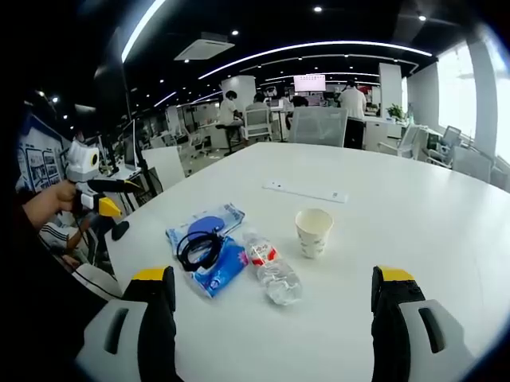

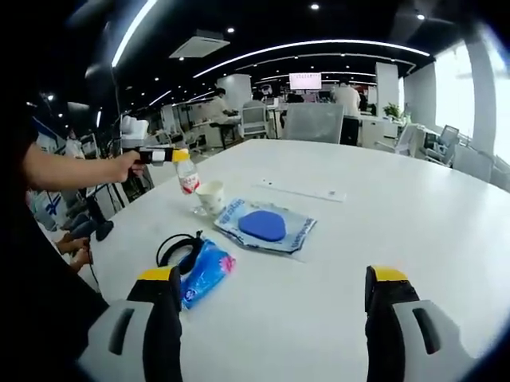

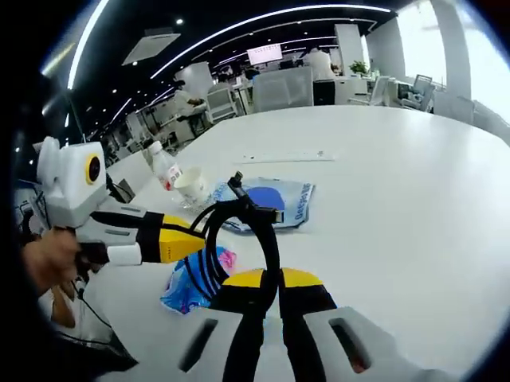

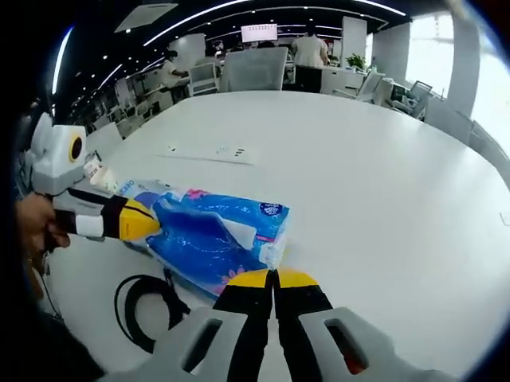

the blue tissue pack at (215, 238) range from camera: 0.139 metres
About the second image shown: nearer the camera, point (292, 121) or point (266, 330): Point (266, 330)
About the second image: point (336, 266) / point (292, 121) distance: 1.119 metres
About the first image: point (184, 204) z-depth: 0.586 metres
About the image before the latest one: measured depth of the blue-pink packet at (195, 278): 0.205 metres
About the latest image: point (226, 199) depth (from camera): 0.162 metres
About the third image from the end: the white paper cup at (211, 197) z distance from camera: 0.381 metres
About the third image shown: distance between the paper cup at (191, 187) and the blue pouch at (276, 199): 0.172 metres
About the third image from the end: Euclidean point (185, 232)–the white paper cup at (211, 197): 0.119 metres
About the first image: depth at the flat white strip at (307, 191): 0.581 metres
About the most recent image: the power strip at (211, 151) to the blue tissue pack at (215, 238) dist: 0.277 metres
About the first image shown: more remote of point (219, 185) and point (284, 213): Point (219, 185)
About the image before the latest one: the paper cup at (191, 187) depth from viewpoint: 0.317 metres
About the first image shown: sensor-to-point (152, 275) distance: 0.078 metres
